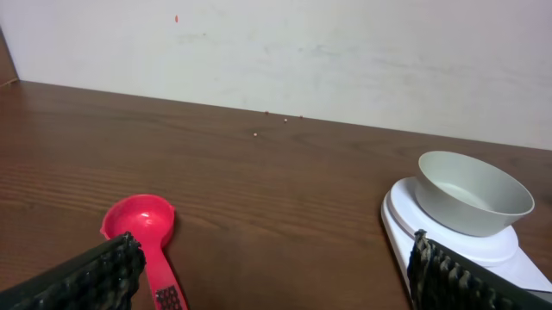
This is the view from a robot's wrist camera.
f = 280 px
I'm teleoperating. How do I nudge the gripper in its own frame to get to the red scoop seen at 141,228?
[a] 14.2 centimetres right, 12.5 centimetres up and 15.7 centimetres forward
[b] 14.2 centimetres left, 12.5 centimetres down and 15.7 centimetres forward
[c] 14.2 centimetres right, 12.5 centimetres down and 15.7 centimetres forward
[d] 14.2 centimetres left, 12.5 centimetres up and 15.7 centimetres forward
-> b
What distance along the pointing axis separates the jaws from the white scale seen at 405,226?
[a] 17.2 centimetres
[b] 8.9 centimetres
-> a
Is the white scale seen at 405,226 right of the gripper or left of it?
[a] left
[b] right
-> b
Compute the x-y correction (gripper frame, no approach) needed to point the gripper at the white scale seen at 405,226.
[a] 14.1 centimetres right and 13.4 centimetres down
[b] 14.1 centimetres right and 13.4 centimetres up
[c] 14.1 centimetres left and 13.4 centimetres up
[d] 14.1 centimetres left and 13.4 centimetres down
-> a
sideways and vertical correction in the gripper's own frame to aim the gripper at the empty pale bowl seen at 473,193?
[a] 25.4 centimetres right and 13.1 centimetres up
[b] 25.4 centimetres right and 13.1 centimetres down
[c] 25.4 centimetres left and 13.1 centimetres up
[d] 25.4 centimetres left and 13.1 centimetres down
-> b
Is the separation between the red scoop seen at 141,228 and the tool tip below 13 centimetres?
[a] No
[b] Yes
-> a
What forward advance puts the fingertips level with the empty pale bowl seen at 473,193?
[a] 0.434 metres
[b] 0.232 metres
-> b
